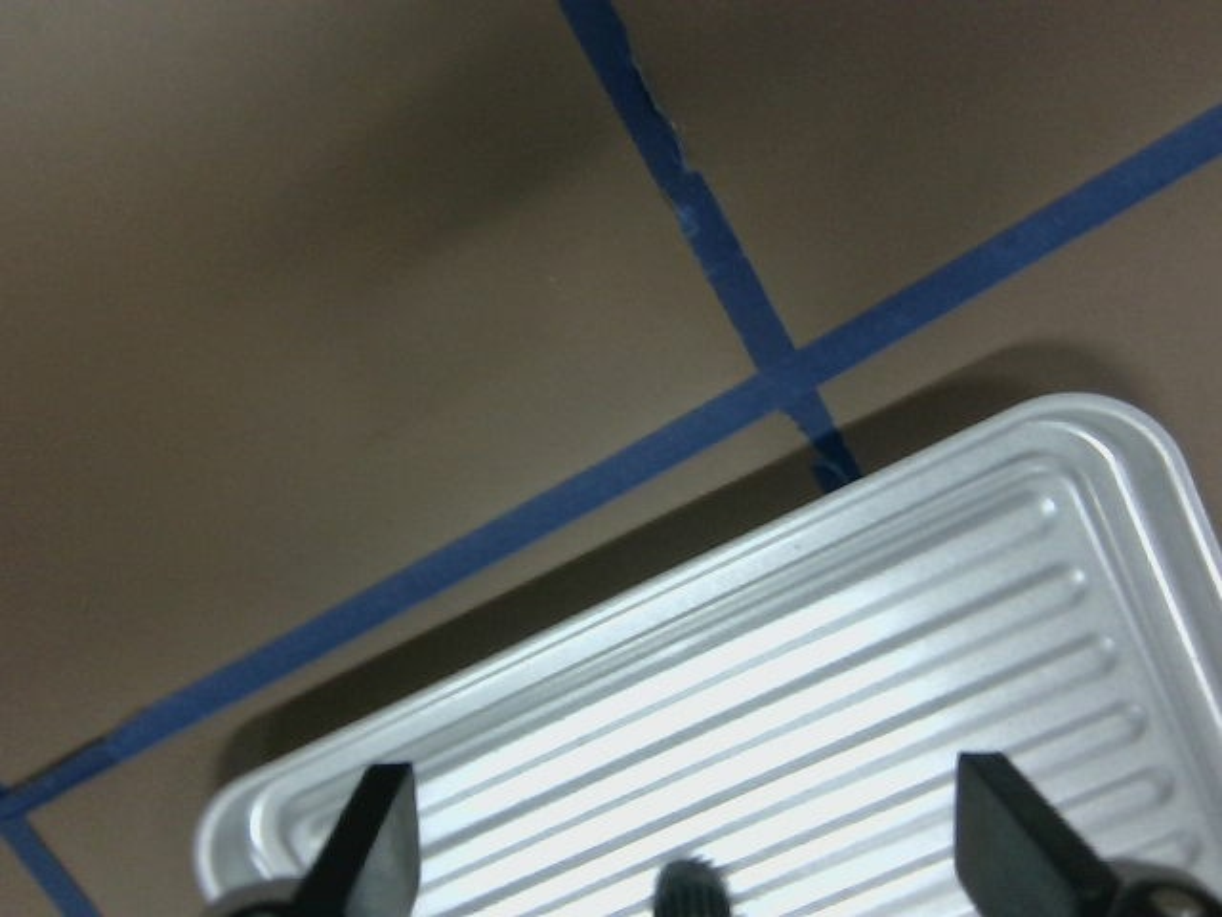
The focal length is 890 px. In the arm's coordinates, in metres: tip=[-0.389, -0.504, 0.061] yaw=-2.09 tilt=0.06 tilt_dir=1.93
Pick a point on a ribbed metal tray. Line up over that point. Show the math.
Ribbed metal tray: at (766, 711)
Going straight down, the gripper lands at: (672, 651)
Offset right in the picture: about 0.024 m
Offset up in the picture: about -0.015 m
Picture right, in the arm's axes = (cos(yaw), sin(yaw)) = (cos(-2.09), sin(-2.09)) = (-0.496, -0.868)
Picture up, in the arm's axes = (-sin(yaw), cos(yaw)) = (0.868, -0.496)
Move = offset right * picture right + offset up * picture up = 0.024 * (-0.496, -0.868) + (-0.015) * (0.868, -0.496) = (-0.025, -0.013) m
New position = tip + move = (-0.389, -0.504) + (-0.025, -0.013) = (-0.414, -0.517) m
Length of the move = sqrt((-0.025)^2 + (-0.013)^2) = 0.028 m
Lined up before the move (within 0.02 m)? 0.028 >= 0.02, so no
